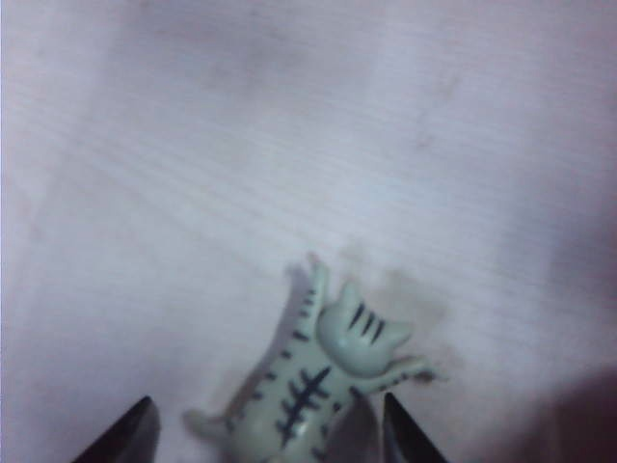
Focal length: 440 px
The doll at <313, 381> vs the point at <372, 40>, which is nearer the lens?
The doll at <313, 381>.
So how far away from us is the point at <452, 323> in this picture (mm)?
107 mm.
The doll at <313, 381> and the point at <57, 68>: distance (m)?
0.129 m.
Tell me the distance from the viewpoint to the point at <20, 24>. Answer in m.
0.150 m.
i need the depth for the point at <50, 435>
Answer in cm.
11.4 cm.
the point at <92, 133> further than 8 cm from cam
Yes.
